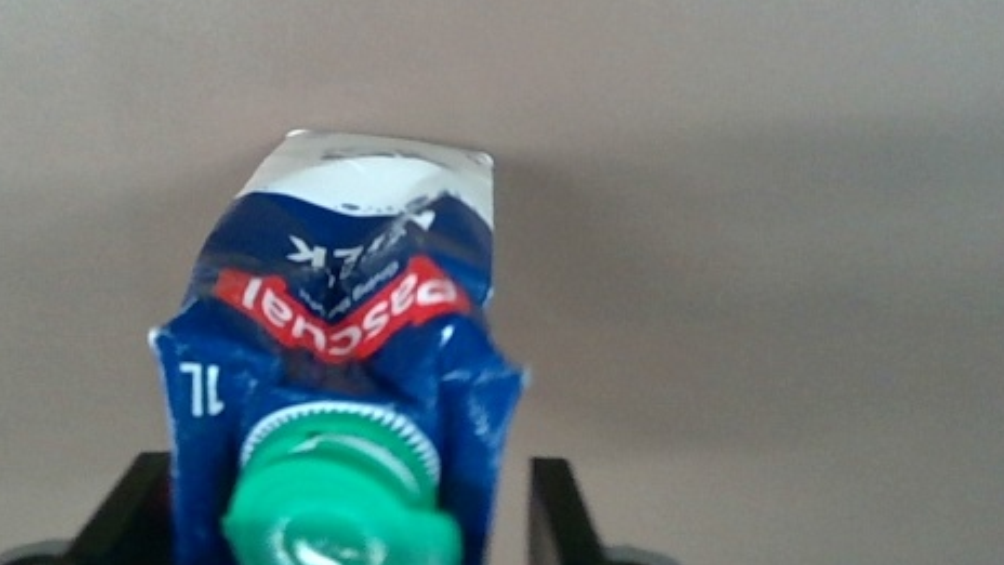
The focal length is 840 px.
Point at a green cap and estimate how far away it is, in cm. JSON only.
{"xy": [338, 535], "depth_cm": 12.0}
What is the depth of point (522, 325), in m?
0.313
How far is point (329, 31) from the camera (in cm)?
29.4
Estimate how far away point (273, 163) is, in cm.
24.6
